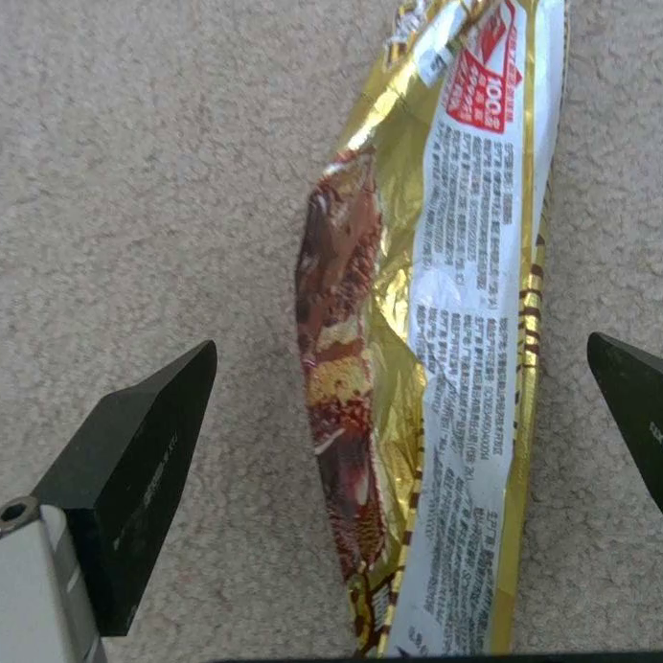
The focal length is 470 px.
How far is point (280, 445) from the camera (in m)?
0.147
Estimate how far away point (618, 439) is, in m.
0.136
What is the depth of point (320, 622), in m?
0.133
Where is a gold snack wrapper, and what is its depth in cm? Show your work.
Location: (437, 316)
Opposite edges: (295, 314), (540, 334)
Size in the image = sqrt((540 - 295)^2 + (334 - 314)^2) = 246 px
Real size ≈ 6.8 cm
Distance from the camera = focal length * real size / size in the image = 470 * 6.8 / 246 = 13.0 cm
